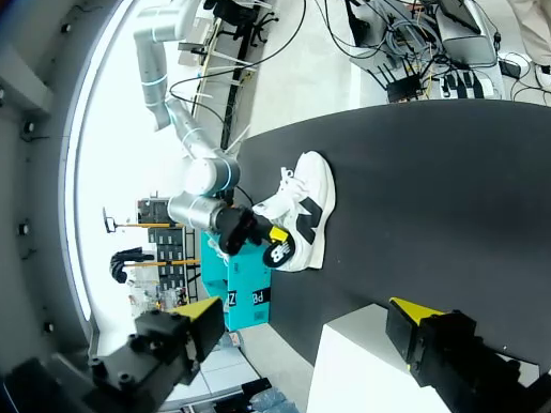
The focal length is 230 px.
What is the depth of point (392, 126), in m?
0.385
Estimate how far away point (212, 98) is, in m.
3.046
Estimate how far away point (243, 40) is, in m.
2.943
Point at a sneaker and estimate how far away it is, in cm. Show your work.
Location: (303, 203)
Endpoints: (263, 217), (334, 207)
Apparent size = sqrt((334 - 263)^2 + (217 - 207)^2) = 72 px
Actual size: about 16.0 cm
Distance = focal length * actual size / apparent size = 230 * 16.0 / 72 = 51.1 cm
